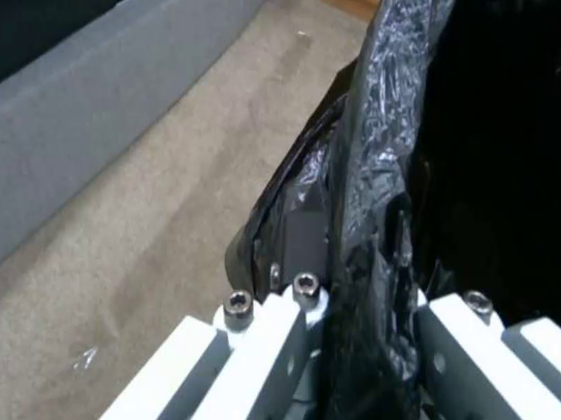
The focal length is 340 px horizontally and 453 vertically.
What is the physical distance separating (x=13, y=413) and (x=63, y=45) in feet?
1.167

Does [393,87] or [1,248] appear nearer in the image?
[393,87]

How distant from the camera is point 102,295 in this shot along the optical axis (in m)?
0.509

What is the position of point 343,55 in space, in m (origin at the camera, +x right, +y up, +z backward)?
(0.179, 0.327, -0.947)

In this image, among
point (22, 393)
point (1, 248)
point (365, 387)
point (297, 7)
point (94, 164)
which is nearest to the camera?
point (365, 387)

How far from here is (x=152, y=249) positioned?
0.557 meters

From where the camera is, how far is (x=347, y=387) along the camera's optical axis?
8.9 cm

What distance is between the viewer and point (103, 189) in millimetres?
597

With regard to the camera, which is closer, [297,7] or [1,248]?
[1,248]

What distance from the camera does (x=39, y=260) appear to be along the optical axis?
20.41 inches

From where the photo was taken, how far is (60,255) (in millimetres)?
528

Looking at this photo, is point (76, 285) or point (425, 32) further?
point (76, 285)

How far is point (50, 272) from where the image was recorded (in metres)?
0.512

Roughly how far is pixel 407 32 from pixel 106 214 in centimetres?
57.4

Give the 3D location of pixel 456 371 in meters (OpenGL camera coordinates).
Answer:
(0.040, -0.027, -0.075)

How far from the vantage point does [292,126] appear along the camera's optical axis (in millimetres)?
759

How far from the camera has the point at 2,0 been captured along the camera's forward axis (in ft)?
1.266

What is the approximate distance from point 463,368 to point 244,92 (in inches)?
30.11

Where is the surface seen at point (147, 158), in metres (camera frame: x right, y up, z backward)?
(-0.247, 0.072, -0.647)

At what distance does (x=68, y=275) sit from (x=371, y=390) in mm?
544

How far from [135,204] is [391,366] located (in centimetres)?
58.1

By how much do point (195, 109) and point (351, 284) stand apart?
2.295ft

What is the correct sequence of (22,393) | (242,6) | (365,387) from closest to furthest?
(365,387)
(22,393)
(242,6)
